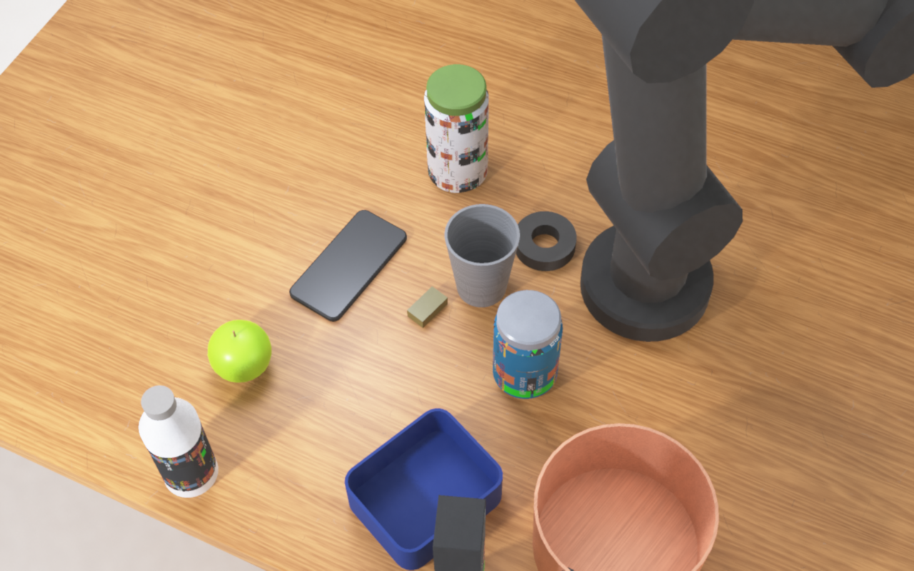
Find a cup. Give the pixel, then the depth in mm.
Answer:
(481, 245), 1362 mm

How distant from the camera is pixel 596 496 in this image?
1.236 m

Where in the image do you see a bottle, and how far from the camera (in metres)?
(177,442), 1.150 metres

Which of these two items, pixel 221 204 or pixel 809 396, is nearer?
pixel 809 396

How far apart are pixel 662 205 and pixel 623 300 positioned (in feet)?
0.601

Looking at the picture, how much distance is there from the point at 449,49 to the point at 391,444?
1.907 ft

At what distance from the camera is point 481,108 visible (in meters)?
1.344

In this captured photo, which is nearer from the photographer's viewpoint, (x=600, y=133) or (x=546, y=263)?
(x=546, y=263)

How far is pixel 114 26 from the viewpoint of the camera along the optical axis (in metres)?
1.605

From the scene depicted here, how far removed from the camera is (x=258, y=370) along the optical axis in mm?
1286

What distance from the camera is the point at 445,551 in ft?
3.332

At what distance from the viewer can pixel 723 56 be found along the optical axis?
1.565m

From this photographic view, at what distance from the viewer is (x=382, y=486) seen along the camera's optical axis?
1.246 meters

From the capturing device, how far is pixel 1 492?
2.042 metres

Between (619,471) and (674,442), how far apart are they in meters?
0.101

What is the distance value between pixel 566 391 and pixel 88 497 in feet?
3.469

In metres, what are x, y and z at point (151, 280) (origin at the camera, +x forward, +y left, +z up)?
(1.388, 0.345, 0.005)

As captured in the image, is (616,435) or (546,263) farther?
(546,263)

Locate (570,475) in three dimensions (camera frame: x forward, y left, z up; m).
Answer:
(1.237, -0.114, -0.191)
